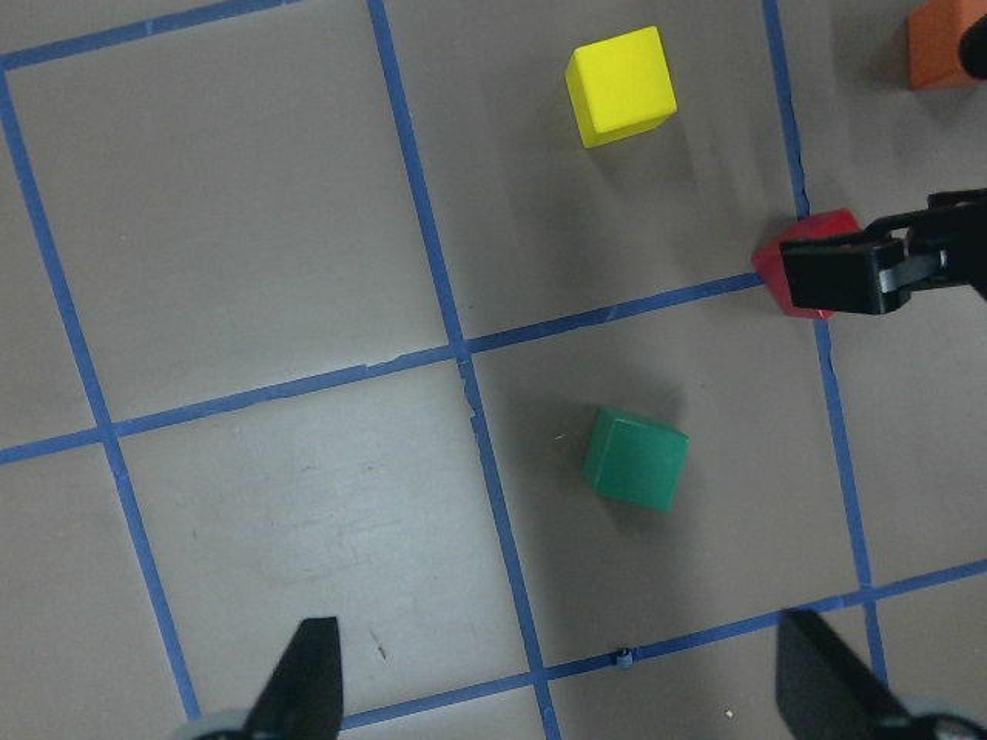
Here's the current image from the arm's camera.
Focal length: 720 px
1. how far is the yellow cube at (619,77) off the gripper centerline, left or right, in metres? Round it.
0.06 m right
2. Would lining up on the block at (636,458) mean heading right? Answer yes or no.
yes
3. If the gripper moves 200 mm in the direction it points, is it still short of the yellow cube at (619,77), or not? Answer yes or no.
yes
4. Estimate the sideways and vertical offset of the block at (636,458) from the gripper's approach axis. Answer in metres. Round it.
0.07 m right / 0.03 m down
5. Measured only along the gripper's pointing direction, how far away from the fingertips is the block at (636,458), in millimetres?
277 mm
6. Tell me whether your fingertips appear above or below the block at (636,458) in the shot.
below
